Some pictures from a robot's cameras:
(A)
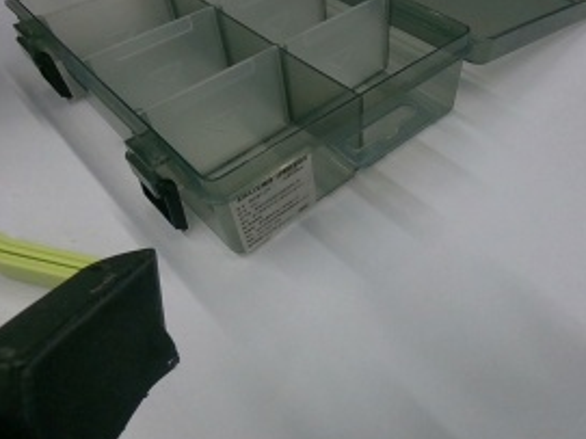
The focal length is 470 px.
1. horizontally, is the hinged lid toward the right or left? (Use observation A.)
right
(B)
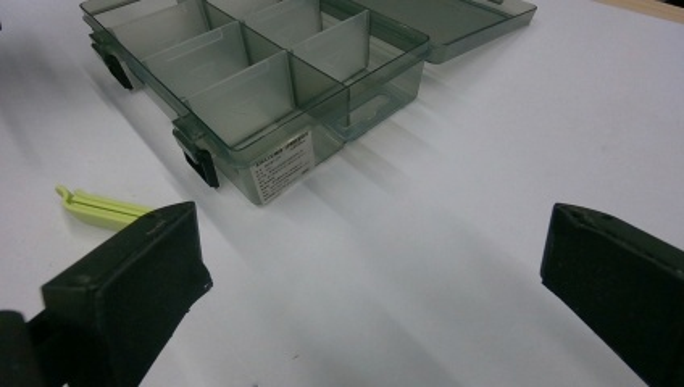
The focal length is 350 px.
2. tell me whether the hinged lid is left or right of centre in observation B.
right
